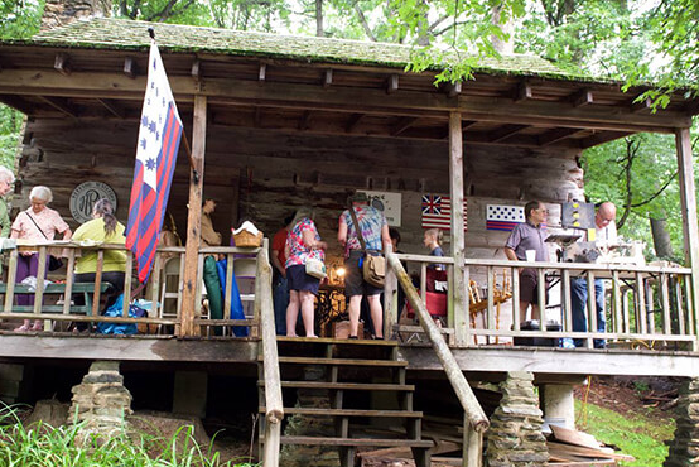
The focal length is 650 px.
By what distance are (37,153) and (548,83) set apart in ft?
22.7

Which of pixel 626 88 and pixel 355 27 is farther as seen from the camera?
pixel 355 27

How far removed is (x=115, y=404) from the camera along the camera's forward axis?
6089 mm

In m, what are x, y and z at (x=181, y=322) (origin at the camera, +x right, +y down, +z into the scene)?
(-1.67, 0.88, 6.30)

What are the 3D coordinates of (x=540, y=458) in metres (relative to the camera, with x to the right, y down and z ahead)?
(1.94, 2.30, 6.64)

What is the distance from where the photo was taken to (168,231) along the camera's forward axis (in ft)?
24.2

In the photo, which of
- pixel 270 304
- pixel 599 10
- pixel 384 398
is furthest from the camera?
pixel 599 10

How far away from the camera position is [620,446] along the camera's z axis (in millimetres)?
10162

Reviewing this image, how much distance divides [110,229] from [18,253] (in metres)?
0.97

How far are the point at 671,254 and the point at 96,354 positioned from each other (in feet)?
53.3

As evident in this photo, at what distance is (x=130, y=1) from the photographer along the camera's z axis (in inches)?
771

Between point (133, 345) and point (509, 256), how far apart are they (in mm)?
4158

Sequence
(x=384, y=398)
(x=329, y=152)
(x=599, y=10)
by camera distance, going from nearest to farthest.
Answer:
(x=384, y=398) → (x=329, y=152) → (x=599, y=10)

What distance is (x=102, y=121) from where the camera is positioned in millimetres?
9230

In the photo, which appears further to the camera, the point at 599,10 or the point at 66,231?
the point at 599,10

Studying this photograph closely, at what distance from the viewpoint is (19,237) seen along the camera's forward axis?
655cm

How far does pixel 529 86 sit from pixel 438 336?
3.25 meters

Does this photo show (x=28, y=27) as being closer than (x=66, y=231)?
No

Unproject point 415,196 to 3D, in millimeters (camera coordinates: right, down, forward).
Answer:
(997, -561, 9869)

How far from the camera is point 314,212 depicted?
957 cm

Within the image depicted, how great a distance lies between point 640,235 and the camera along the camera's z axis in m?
29.0

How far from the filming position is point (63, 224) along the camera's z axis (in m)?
6.84

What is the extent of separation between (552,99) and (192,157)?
4177mm
